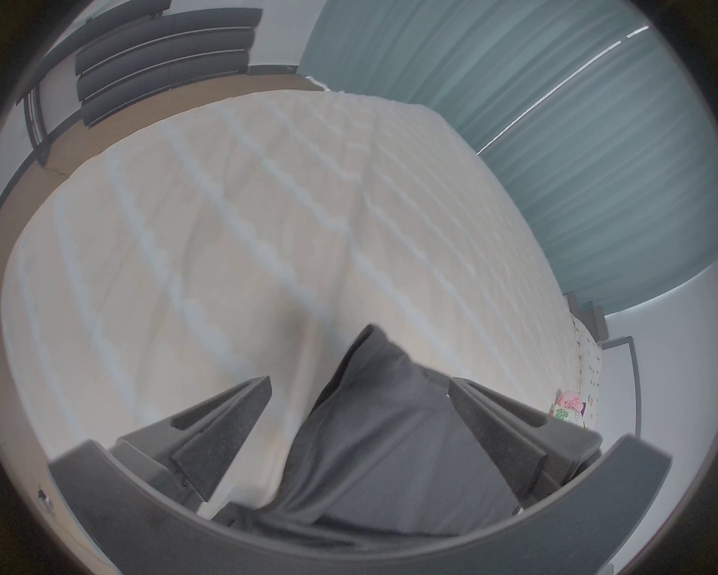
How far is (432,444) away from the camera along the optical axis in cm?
16.7

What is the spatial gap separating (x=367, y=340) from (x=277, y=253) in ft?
0.361

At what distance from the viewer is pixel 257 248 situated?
159mm

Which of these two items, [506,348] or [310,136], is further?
[506,348]

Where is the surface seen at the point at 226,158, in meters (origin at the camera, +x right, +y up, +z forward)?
(-0.149, 0.145, 0.168)

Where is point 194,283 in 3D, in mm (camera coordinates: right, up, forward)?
(-128, 3, 125)

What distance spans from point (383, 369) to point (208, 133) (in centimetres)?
33.1

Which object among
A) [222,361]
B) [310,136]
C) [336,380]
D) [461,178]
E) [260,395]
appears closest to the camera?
[260,395]

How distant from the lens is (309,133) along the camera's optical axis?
0.243 meters

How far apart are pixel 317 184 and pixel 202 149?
14.7cm

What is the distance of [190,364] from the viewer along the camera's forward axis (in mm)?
106

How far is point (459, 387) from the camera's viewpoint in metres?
0.080

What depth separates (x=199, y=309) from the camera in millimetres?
121

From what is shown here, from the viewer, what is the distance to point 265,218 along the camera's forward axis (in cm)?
17.2

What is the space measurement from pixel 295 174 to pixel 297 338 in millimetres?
185

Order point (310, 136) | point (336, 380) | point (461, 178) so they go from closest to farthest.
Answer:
point (336, 380) < point (310, 136) < point (461, 178)

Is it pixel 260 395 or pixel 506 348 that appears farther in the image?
pixel 506 348

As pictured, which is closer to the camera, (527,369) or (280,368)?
(280,368)

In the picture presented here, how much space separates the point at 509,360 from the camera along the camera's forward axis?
296 millimetres

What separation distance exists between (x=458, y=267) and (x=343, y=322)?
217 millimetres

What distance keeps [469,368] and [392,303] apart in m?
0.151

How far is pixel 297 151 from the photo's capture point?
220 mm

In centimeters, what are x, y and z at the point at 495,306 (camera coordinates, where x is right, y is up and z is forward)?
(25.6, -3.5, 31.7)
